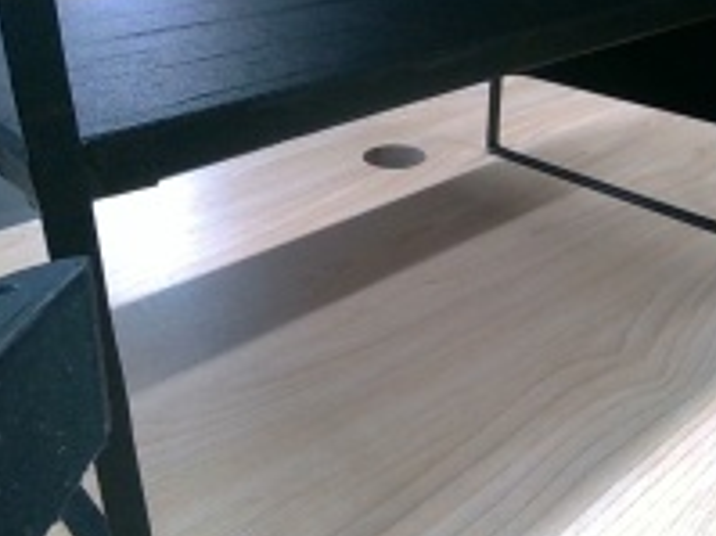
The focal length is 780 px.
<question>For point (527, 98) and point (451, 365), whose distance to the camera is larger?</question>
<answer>Point (527, 98)</answer>
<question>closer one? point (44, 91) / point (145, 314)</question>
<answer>Point (44, 91)</answer>
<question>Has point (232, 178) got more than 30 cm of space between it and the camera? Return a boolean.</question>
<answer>True</answer>
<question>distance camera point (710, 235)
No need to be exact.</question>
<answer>56 cm</answer>
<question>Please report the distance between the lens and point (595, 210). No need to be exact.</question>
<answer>60 cm</answer>
